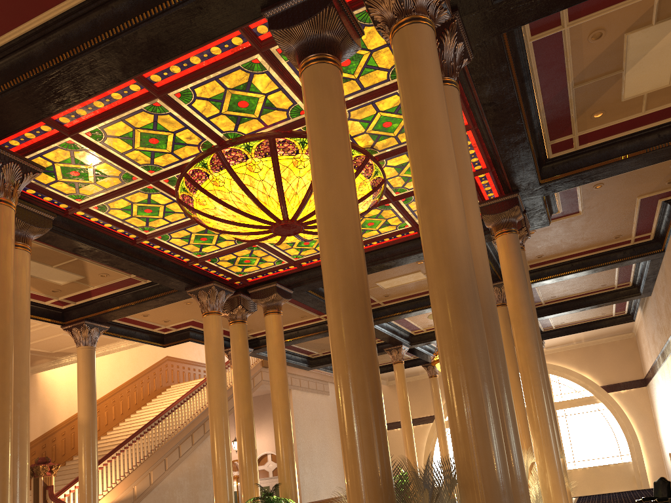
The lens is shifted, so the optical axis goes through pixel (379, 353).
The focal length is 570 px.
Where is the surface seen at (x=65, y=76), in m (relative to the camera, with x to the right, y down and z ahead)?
(-2.91, -2.52, 5.20)

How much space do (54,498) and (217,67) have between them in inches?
379

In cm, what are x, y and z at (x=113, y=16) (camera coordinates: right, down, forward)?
(-231, -286, 484)

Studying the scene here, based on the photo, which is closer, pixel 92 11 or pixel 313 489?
pixel 92 11

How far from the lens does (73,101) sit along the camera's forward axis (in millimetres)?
5510

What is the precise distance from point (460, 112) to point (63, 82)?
3.67 m

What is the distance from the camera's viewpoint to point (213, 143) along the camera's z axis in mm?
6952

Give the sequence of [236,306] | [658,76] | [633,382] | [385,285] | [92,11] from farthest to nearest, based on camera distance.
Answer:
[633,382] > [385,285] > [236,306] > [658,76] > [92,11]

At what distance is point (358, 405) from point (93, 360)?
31.7ft

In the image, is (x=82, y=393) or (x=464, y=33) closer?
(x=464, y=33)

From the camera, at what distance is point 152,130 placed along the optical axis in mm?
6549

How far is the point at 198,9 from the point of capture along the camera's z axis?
468 centimetres

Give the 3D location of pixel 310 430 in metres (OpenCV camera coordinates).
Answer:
(-2.76, 3.14, 23.03)

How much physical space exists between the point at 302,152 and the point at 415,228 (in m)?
3.47

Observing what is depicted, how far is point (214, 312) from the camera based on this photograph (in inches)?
421

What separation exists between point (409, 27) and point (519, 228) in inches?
217

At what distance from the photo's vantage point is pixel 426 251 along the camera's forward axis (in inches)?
162

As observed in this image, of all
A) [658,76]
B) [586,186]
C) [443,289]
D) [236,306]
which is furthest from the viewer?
[236,306]

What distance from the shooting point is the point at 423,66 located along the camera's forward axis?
4319 millimetres

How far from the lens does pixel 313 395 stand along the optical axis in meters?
23.8

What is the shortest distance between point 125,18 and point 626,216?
9364 mm

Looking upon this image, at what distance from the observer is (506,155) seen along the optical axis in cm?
762

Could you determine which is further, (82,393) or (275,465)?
(275,465)
